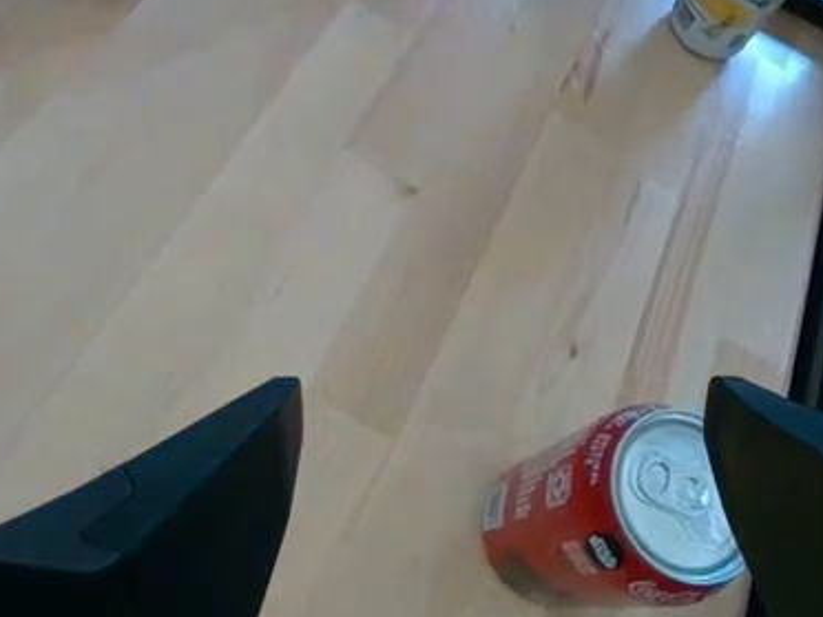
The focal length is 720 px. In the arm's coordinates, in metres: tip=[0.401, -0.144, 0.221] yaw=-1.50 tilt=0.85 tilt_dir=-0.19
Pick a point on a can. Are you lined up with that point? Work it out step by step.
Can: pixel (609, 536)
Spot straight below the gripper: (306, 556)
Gap right in the picture ≈ 0.079 m
Gap up in the picture ≈ -0.003 m
Picture right, in the arm's axes = (cos(yaw), sin(yaw)) = (cos(-1.50), sin(-1.50)) = (0.071, -0.997)
Picture up, in the arm's axes = (-sin(yaw), cos(yaw)) = (0.997, 0.071)
Move = gap right × picture right + gap up × picture up = 0.079 × (0.071, -0.997) + (-0.003) × (0.997, 0.071) = (0.003, -0.079) m
New position = tip + move = (0.401, -0.144) + (0.003, -0.079) = (0.404, -0.223) m
Length of the move = √(0.003² + (-0.079)²) = 0.079 m
Lined up (within 0.02 m)? 0.079 ≥ 0.02, so no
